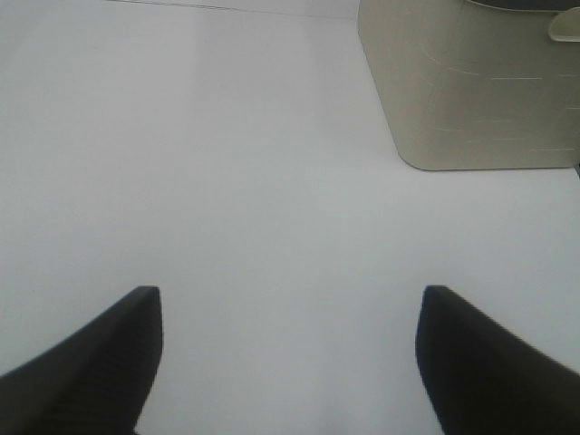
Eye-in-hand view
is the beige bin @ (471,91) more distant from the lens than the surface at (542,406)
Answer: Yes.
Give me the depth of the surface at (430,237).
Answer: 42 centimeters.
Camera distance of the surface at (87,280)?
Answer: 38 centimeters.
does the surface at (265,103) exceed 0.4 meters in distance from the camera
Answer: Yes.
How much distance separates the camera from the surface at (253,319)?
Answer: 37 centimeters.
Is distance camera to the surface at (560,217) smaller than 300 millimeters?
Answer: No.
